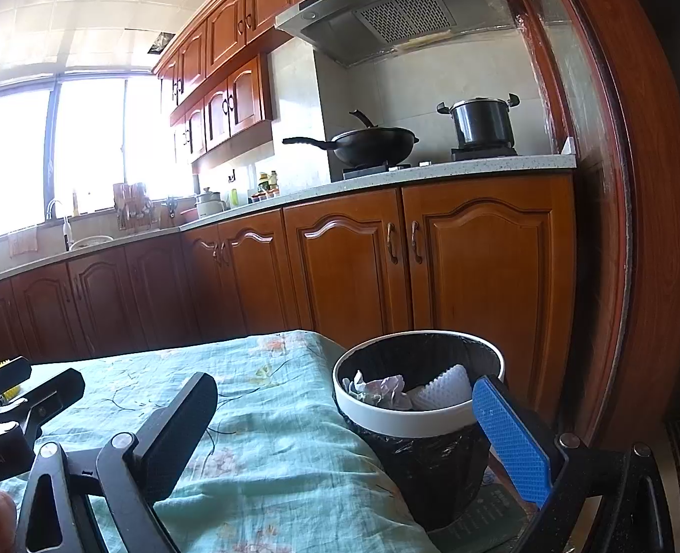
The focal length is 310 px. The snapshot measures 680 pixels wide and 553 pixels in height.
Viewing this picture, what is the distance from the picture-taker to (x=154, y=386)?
1.265 feet

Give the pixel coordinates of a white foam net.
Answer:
[444, 388]

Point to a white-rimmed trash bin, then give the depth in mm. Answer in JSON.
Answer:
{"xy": [416, 420], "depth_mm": 250}

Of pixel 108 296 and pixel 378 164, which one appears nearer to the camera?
pixel 378 164

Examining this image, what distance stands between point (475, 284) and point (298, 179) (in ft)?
3.231

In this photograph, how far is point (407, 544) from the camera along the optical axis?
142 millimetres

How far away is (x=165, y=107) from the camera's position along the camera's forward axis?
1809mm

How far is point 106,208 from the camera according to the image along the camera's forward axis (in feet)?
5.222

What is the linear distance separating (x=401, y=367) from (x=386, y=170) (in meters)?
0.769

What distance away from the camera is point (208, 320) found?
1.620 meters

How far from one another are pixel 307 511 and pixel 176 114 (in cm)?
244.7

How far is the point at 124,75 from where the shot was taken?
1647mm

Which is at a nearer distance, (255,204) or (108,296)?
(255,204)

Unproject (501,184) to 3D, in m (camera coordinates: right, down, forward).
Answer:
(0.391, -0.227, 0.649)

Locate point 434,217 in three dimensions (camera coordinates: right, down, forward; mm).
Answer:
(248, -156, 775)

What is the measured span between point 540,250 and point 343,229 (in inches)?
22.69

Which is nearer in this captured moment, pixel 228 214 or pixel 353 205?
pixel 353 205

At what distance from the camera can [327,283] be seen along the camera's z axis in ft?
3.416

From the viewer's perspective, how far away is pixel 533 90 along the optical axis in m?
0.933
